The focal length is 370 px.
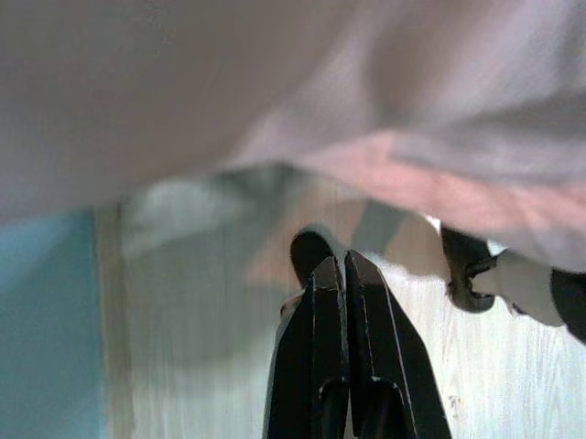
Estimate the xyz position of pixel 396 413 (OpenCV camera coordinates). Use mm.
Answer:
(18, 35, 66)

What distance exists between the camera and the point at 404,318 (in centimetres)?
7.8

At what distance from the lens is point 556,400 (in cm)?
62.6

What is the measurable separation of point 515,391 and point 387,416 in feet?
2.31

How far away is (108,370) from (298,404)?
2.094 ft

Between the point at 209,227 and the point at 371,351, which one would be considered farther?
the point at 209,227

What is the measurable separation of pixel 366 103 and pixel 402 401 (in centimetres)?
6.2

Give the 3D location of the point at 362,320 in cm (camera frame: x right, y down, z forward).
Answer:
(1.4, 2.2, 7.8)

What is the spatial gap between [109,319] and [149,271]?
0.10 meters

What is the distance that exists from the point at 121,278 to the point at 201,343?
16.8 cm

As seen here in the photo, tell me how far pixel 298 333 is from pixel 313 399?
0.56 inches

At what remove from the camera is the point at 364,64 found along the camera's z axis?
78 mm

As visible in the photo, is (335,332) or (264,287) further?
(264,287)

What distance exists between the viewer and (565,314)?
30.8 cm

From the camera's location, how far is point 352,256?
103 mm

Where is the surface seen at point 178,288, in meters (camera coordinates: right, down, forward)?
(-0.194, 0.114, 0.601)

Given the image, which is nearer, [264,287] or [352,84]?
[352,84]

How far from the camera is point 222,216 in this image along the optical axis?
0.59 meters

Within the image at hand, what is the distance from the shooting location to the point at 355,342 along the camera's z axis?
0.08 meters

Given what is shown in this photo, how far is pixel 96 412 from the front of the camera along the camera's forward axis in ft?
1.87

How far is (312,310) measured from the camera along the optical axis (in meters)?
0.08
